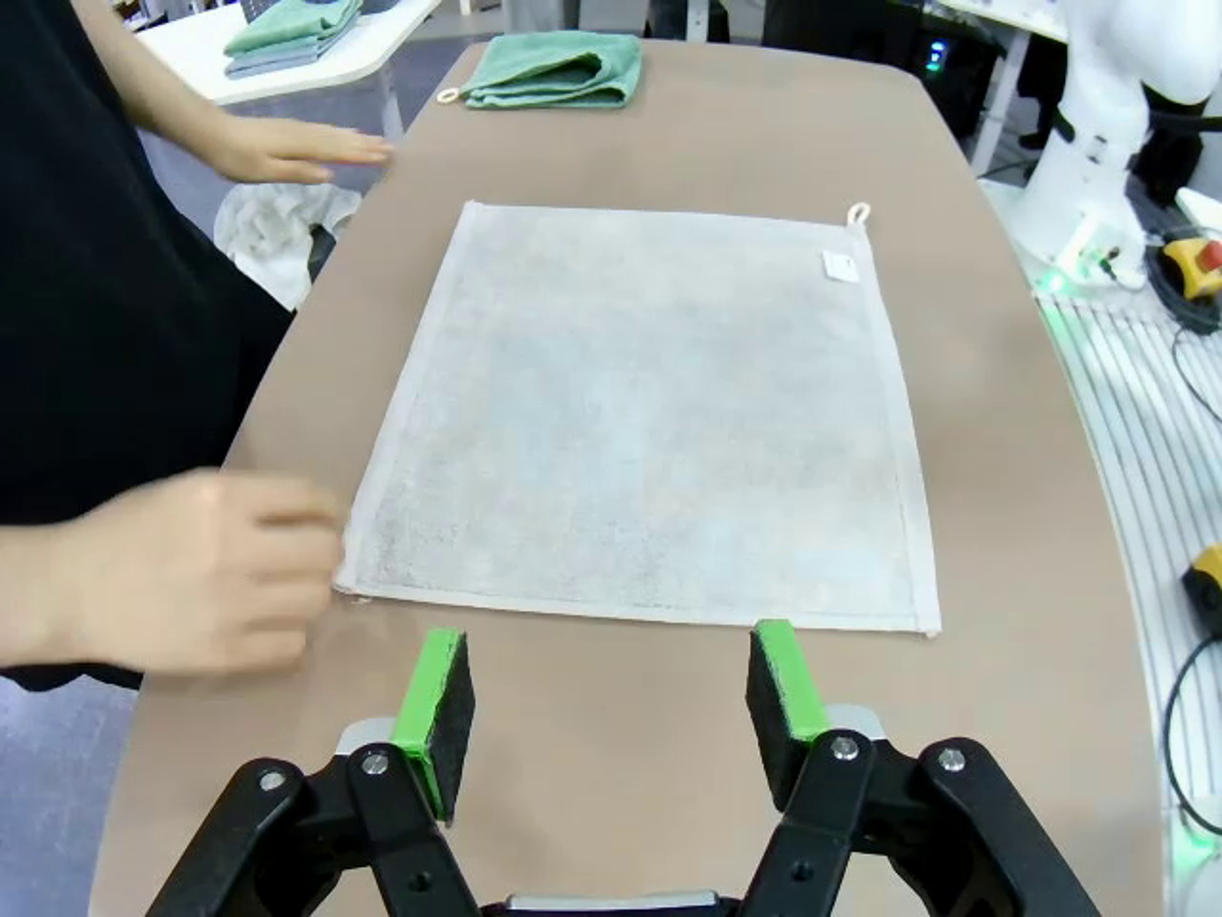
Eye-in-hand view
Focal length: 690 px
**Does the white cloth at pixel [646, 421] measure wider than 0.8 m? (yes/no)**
no

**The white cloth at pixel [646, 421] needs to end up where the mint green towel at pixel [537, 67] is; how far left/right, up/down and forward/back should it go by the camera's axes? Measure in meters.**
left: 0.100, up: 0.404, forward: 0.232

